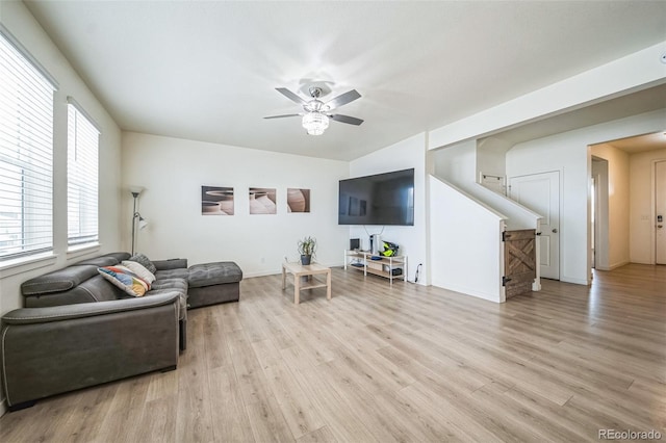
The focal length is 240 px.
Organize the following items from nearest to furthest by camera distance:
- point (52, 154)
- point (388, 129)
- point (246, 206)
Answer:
point (52, 154), point (388, 129), point (246, 206)

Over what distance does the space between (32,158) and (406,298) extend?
13.8ft

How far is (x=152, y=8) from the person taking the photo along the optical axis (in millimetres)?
1723

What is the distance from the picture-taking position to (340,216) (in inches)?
227

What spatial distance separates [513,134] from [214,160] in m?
5.85

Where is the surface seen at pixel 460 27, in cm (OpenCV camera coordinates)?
(99, -150, 189)

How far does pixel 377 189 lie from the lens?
4910mm

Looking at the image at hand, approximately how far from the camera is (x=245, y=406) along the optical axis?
160 centimetres

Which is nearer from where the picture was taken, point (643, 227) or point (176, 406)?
point (176, 406)

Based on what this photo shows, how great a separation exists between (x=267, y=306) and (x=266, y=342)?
1050 mm

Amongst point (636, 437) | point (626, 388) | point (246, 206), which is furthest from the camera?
point (246, 206)

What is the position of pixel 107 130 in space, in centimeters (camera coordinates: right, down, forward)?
(-319, -129, 346)

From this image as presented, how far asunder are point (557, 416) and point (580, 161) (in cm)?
487

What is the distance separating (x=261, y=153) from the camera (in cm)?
527

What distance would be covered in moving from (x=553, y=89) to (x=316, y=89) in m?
2.64

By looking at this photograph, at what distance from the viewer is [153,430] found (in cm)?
142

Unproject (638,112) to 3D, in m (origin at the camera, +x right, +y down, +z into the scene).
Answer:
(4.59, -1.63, 3.67)

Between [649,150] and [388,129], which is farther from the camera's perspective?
[649,150]

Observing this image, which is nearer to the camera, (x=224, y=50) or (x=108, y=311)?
(x=108, y=311)

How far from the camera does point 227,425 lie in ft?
4.74

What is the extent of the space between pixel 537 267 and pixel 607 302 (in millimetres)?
868

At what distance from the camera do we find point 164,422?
4.82 feet

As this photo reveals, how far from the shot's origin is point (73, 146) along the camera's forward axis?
8.39 feet
